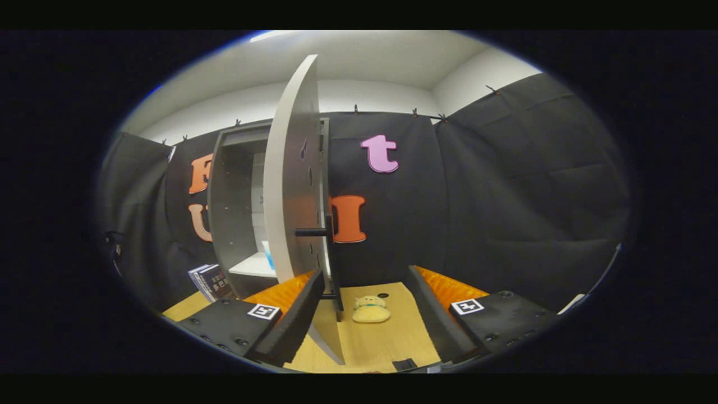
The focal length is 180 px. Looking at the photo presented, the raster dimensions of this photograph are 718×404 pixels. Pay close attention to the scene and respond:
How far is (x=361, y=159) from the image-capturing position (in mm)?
965

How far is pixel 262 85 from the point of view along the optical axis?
4.043 feet

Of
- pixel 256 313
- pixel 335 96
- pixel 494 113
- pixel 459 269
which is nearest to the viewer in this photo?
pixel 256 313

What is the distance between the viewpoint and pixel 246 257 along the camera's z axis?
0.625 m

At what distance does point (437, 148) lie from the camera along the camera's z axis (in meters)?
1.032

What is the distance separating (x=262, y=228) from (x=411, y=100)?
1955 millimetres

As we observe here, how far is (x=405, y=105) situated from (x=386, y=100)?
21.9 centimetres

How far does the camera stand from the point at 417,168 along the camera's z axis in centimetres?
100.9

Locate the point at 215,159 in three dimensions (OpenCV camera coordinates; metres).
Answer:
(-0.486, -0.189, 0.442)

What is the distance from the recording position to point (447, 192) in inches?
41.20

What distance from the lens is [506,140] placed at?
60.9 centimetres

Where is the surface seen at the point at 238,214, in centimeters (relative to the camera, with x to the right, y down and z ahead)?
(-48.7, 2.4, 60.6)

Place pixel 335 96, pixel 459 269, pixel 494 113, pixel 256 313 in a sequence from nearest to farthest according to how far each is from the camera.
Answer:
pixel 256 313, pixel 494 113, pixel 459 269, pixel 335 96

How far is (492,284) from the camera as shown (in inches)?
27.38

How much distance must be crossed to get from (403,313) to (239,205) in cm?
81.8

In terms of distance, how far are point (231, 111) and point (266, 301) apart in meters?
1.963

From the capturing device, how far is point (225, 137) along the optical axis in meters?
0.458

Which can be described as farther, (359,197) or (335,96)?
(335,96)

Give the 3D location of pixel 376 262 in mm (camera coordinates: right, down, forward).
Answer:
(74, 331, 962)

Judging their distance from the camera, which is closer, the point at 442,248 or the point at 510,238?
the point at 510,238

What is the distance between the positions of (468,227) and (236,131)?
119.9 cm

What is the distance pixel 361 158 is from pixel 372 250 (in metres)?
0.574

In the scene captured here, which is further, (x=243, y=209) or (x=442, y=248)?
(x=442, y=248)
